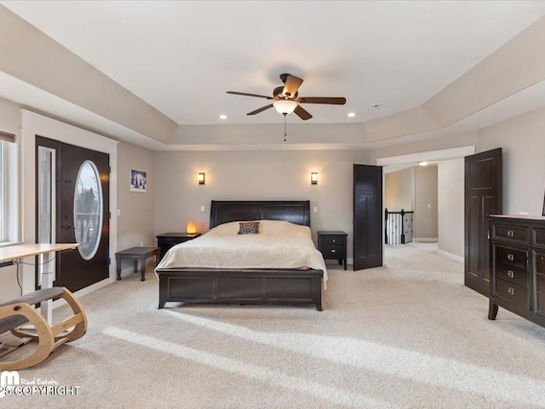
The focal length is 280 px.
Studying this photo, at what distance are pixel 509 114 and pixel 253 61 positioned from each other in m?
3.46

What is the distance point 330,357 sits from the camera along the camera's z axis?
2.55 meters

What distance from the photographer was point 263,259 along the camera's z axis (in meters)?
3.73

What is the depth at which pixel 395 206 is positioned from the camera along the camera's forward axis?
9.87 metres

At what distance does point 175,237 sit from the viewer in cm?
579

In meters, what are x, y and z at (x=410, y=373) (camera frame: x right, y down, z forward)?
(1.16, 1.41, 2.30)

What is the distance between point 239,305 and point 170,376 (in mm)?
1565

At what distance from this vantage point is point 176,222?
6433mm

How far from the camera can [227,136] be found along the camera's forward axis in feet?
18.6

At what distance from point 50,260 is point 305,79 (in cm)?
397

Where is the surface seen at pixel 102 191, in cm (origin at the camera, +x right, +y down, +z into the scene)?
(-289, -23, 486)

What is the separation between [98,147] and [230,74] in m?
2.73

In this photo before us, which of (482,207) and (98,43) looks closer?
(98,43)

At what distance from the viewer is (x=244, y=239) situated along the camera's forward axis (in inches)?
178

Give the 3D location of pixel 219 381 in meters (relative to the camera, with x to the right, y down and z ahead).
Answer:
(-0.42, 1.42, 2.26)

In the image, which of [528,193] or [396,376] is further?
[528,193]

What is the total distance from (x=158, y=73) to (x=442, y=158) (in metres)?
4.81

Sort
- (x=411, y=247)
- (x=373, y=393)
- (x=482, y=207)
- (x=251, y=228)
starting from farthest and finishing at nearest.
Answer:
(x=411, y=247), (x=251, y=228), (x=482, y=207), (x=373, y=393)

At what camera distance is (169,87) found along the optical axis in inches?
152

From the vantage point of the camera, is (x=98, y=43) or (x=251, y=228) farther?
(x=251, y=228)

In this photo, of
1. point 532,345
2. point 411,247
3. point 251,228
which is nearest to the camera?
point 532,345

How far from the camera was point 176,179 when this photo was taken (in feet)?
21.1

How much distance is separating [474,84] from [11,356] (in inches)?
223
